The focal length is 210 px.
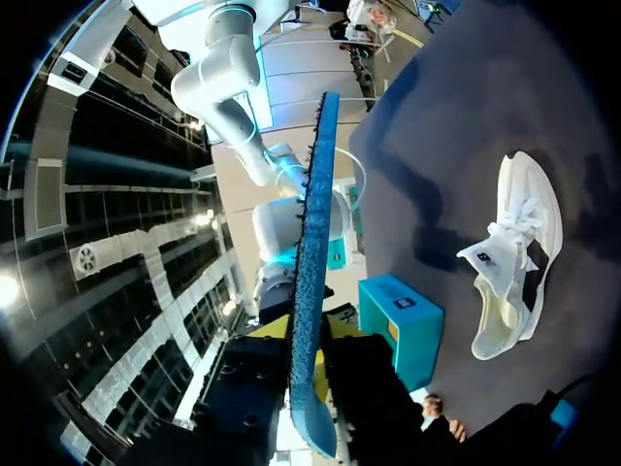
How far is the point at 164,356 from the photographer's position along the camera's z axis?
12.168ft

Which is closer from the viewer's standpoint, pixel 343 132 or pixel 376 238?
pixel 376 238

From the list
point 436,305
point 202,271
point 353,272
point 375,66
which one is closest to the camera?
point 436,305

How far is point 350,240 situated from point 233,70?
1.753m

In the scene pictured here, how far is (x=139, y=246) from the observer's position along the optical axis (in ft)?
12.524

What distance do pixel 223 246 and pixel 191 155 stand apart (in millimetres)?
3481

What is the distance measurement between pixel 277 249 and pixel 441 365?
549 millimetres

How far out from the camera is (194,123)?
5702 mm

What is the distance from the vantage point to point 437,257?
1.463 feet

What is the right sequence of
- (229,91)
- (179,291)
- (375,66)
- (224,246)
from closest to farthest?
(229,91), (375,66), (179,291), (224,246)

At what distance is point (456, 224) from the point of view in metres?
0.357

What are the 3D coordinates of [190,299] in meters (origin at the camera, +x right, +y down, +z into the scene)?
(-3.603, 1.882, 5.320)

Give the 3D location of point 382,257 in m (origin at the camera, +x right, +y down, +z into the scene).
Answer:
(0.313, 0.085, 0.829)

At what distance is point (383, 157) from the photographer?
0.647m

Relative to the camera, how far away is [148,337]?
3.425 m

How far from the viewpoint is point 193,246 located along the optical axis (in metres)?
6.014

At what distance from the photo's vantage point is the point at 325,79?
1.914m

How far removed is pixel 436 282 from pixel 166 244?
615.0cm

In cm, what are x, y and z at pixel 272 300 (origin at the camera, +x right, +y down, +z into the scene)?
(-4.5, 7.6, 23.9)

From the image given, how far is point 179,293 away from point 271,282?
6.142m

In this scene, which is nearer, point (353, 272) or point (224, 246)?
point (353, 272)

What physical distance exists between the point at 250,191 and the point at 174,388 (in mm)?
5687

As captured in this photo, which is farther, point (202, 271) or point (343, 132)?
point (202, 271)
